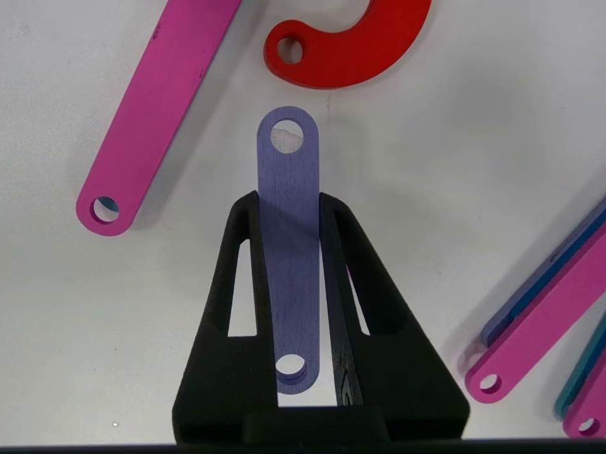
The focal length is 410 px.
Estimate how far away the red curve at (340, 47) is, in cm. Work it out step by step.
Actual size ~ 5.4 cm
Edge pixels: (266, 65), (421, 28)
Size in pixels = sqrt((421 - 266)**2 + (65 - 28)**2) = 159 px
Depth = focal length * actual size / size in pixels = 410 * 5.4 / 159 = 13.9 cm
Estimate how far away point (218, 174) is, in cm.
15.0
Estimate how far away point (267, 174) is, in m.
0.12
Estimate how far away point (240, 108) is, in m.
0.14
